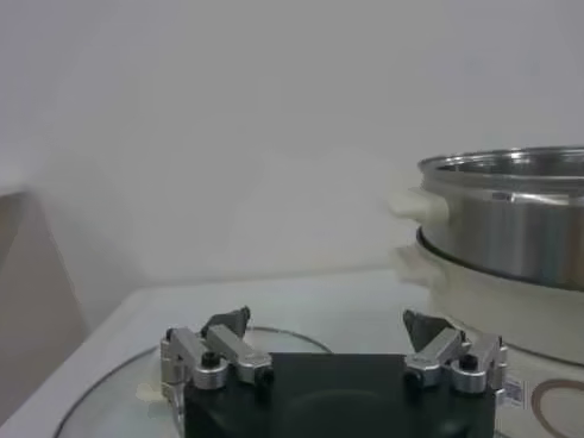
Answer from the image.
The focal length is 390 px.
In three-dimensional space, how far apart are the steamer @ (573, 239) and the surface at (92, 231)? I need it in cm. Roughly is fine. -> Roughly 73 cm in a straight line.
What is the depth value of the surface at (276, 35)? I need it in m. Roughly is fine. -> 0.63 m.
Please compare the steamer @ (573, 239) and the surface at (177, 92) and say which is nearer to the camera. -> The steamer @ (573, 239), by the look of it.
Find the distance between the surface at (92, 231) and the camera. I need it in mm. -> Approximately 726 mm.
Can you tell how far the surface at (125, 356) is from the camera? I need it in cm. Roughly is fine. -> That's 52 cm.
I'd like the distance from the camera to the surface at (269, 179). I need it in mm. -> It's roughly 689 mm from the lens.
